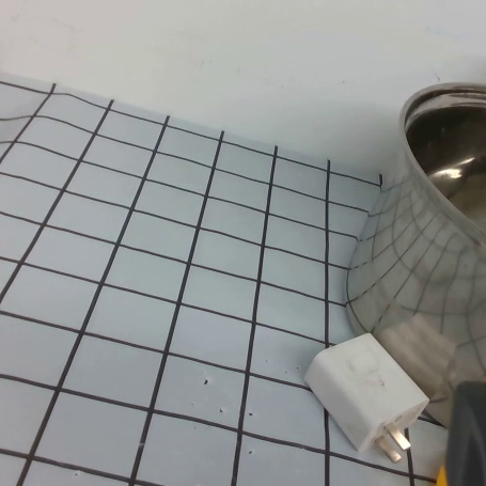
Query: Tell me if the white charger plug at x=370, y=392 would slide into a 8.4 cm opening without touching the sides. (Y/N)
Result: Y
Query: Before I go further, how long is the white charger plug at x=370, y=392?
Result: 7.1 cm
